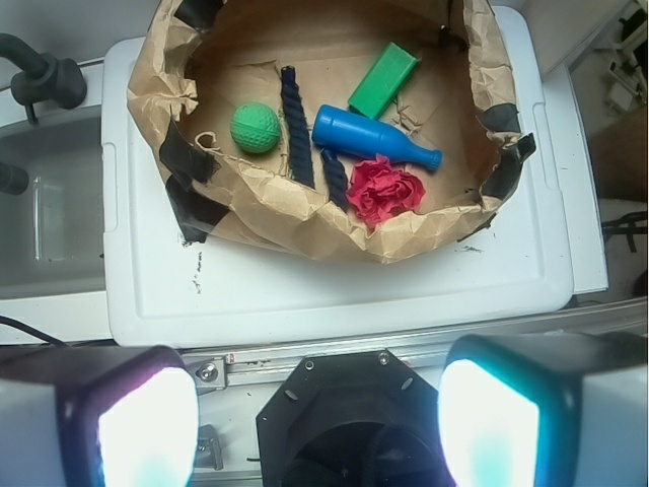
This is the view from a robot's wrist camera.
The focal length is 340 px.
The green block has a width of 3 centimeters.
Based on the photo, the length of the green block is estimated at 6 centimeters.
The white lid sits 29 centimeters from the camera.
